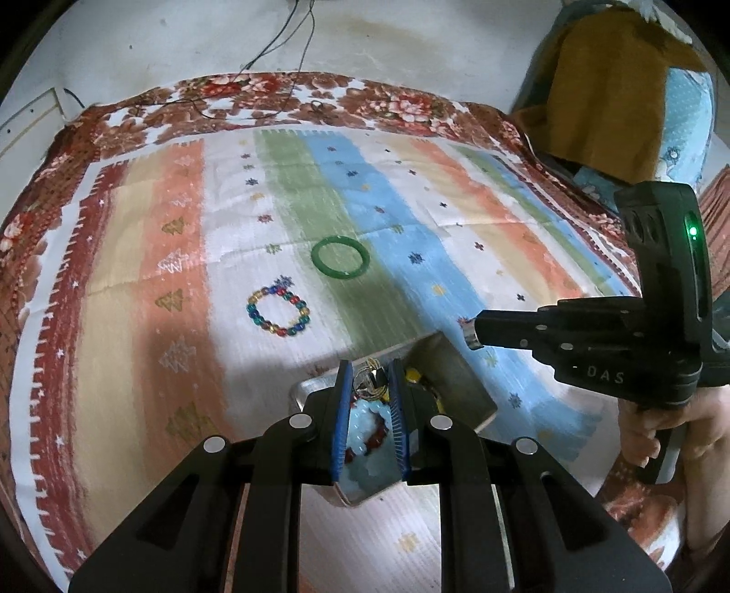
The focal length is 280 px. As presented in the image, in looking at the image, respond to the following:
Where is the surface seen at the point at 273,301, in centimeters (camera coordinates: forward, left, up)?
(29.2, 10.4, 0.0)

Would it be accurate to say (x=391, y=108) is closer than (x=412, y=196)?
No

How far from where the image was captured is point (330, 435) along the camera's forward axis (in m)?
0.07

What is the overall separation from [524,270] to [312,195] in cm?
39.8

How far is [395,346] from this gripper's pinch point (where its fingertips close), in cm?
9.5

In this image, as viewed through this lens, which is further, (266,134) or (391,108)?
(391,108)

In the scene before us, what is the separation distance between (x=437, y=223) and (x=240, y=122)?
0.56 metres

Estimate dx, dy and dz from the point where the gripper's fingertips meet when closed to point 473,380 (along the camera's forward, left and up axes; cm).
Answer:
(8.8, -8.8, -3.2)

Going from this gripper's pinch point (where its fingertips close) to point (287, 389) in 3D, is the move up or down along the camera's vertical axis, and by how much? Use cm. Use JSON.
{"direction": "down", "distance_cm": 4.5}

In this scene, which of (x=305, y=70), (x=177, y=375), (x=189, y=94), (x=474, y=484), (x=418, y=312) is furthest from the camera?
(x=305, y=70)

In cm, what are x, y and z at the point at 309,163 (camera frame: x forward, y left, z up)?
(49.4, 11.8, 27.1)

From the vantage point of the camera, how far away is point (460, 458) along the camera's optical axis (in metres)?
0.06

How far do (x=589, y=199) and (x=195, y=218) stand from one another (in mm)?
1356

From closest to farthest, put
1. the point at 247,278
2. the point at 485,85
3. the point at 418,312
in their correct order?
1. the point at 247,278
2. the point at 418,312
3. the point at 485,85

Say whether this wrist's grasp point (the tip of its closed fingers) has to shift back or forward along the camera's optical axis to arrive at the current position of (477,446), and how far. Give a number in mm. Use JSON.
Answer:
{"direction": "back", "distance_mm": 65}

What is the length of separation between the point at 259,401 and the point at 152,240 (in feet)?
0.89

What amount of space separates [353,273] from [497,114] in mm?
1245

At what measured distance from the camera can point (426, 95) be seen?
90.1 centimetres

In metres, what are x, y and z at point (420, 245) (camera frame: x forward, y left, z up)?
(0.418, -0.078, 0.085)

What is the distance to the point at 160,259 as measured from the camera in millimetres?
279

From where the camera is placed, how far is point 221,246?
12.54 inches

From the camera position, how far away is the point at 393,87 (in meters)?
0.84

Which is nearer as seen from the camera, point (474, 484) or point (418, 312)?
point (474, 484)

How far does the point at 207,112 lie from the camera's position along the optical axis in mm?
548

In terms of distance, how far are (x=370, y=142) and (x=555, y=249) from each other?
1.751 ft

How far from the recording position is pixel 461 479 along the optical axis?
54mm

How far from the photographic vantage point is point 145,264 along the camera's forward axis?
0.27 meters
